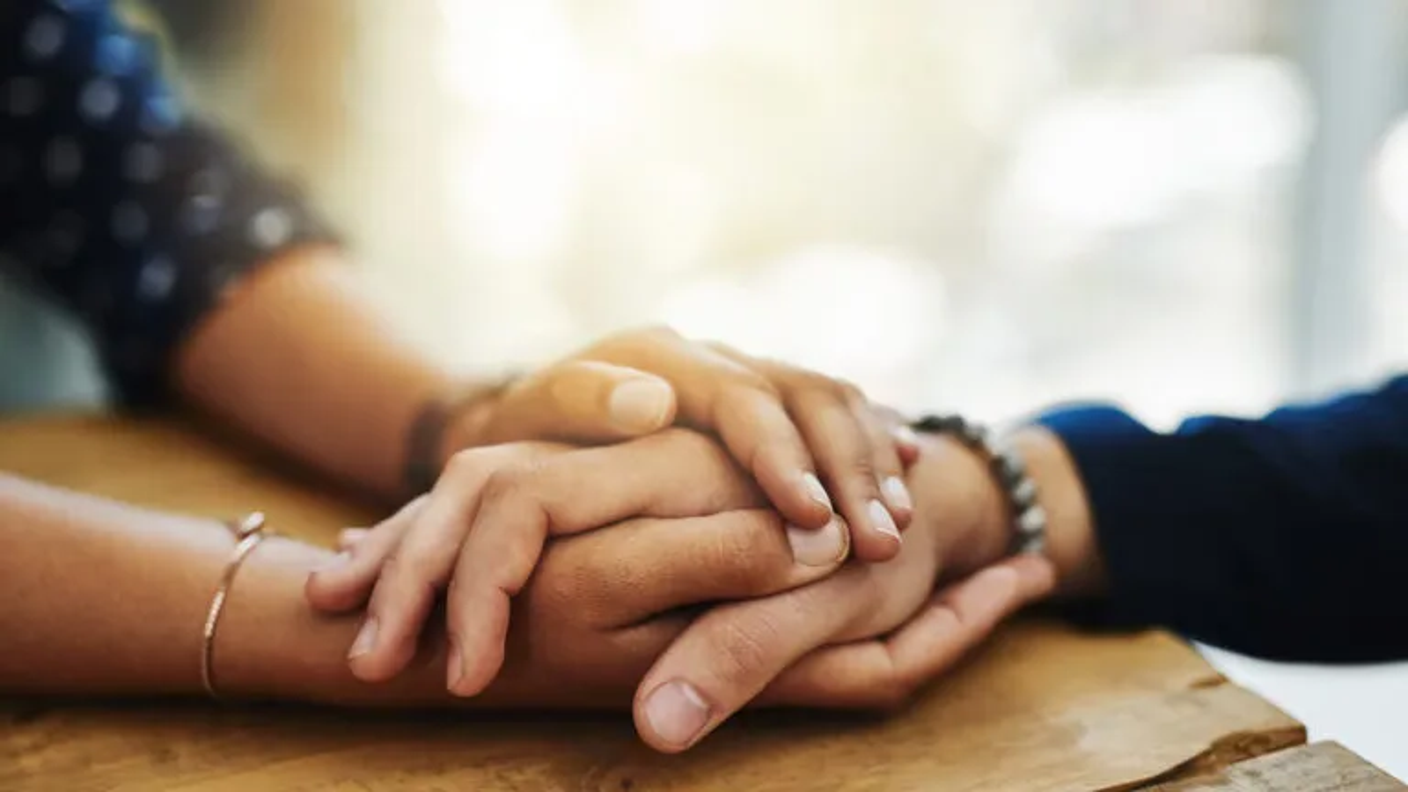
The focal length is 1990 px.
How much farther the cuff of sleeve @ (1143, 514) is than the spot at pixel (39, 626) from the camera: 8.7 centimetres.
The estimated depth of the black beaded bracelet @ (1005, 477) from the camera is 61.8 centimetres.
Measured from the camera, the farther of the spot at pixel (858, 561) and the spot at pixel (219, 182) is the spot at pixel (219, 182).
